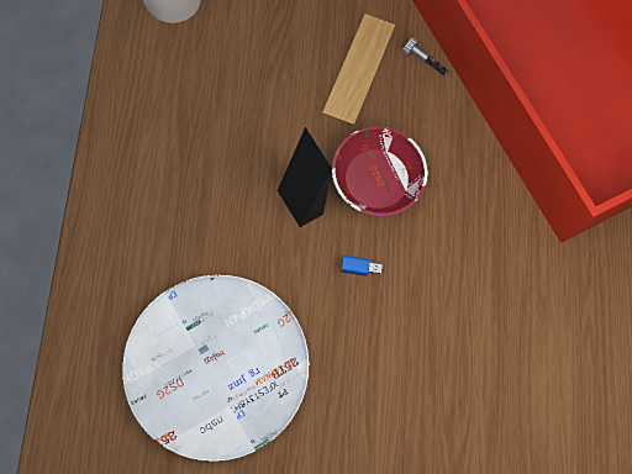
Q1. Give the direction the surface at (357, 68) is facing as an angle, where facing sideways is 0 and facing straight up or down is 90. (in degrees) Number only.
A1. 90

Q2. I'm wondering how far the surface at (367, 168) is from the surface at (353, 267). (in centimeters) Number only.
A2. 9.9

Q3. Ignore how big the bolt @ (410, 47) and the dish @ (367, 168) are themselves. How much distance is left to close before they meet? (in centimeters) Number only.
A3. 8.6

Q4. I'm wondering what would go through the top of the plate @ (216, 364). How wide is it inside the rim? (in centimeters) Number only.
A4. 15.8

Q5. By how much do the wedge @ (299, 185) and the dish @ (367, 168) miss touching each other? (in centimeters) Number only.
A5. 1.7

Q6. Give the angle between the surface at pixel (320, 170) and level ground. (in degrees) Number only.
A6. 78

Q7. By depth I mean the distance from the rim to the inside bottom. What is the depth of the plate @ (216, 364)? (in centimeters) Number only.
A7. 0.9

